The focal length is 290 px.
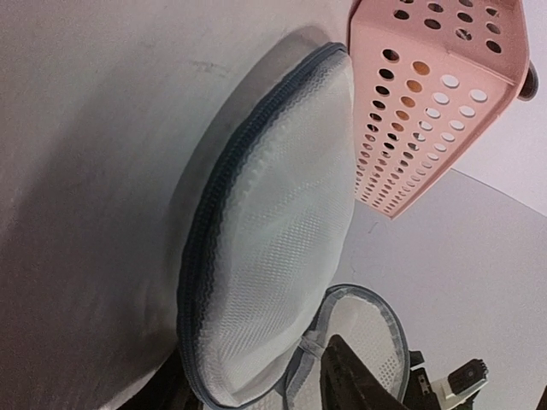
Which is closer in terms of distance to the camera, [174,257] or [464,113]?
[174,257]

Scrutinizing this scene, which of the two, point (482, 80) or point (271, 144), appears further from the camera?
point (482, 80)

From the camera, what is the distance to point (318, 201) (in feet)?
0.300

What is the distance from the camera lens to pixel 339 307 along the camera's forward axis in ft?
0.629

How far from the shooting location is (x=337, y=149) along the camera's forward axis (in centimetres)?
9.8

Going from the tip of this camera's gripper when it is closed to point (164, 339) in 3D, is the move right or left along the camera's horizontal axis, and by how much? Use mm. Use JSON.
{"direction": "left", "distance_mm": 27}

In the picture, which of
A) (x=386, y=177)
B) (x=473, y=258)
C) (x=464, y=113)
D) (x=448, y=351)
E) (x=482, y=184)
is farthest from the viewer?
(x=482, y=184)

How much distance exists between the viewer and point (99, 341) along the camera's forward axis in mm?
45

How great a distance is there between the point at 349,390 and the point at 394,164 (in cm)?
18.9

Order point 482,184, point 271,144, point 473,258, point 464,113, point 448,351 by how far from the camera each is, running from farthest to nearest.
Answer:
point 482,184 > point 473,258 > point 448,351 > point 464,113 > point 271,144

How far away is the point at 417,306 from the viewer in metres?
0.713

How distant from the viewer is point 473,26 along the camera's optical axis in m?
0.096

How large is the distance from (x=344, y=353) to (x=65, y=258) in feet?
0.256

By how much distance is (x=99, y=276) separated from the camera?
41mm

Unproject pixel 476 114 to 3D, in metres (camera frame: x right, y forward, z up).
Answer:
(0.104, 0.115, 0.043)

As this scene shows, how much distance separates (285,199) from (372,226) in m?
0.799

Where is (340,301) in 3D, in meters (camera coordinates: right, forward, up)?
(0.052, 0.194, -0.071)

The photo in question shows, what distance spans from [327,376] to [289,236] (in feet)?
0.166

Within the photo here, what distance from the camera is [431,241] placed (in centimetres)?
76.8

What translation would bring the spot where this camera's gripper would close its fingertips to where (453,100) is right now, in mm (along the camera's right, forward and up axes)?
(93, 25, 102)

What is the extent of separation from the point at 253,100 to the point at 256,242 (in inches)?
1.30

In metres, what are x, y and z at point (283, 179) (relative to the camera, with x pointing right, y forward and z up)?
(0.004, 0.067, 0.005)

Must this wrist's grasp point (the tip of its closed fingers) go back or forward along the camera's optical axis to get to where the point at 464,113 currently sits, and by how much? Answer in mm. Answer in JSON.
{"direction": "forward", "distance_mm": 28}

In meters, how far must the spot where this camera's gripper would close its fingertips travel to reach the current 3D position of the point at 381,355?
0.144

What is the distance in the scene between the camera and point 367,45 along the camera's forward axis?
0.121 m

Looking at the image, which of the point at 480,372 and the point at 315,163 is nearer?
the point at 315,163

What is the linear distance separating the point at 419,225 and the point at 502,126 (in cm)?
38.0
